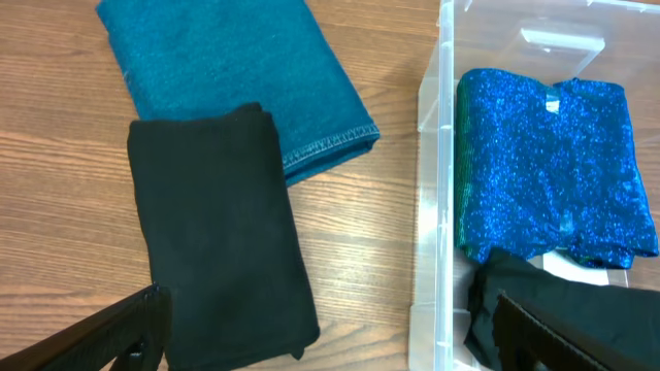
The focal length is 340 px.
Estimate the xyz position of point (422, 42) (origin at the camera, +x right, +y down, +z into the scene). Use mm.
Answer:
(123, -195, 453)

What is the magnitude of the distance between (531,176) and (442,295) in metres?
0.198

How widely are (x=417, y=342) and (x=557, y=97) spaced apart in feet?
0.997

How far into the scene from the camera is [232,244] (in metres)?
0.304

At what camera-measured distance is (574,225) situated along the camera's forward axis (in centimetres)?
34.0

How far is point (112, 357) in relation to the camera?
0.071 m

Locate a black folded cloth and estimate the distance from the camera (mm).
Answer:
(223,237), 302 mm

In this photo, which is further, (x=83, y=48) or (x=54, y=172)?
(x=83, y=48)

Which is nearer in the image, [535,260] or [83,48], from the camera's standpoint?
[535,260]

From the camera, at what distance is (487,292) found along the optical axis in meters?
0.315

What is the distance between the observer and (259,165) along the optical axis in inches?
12.03

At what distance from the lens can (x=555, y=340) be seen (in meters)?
0.069

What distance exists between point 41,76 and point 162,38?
178 millimetres

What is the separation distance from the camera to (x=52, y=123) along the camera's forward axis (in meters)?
0.393

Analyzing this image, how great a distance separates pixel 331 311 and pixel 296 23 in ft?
1.065

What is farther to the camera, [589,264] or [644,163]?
[644,163]

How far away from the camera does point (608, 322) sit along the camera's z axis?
0.301 metres

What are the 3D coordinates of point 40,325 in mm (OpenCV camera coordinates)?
(-292, 139, 332)
